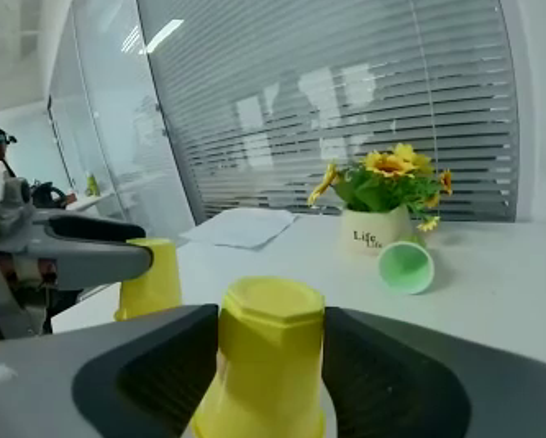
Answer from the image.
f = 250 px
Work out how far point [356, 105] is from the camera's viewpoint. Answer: 47.8 centimetres
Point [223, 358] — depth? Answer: 10.3 centimetres
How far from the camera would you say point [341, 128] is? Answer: 52.2 centimetres
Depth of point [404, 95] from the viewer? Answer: 41.2 centimetres
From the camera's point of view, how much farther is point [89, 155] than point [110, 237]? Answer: 166.1 centimetres
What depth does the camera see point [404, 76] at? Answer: 39.4 centimetres
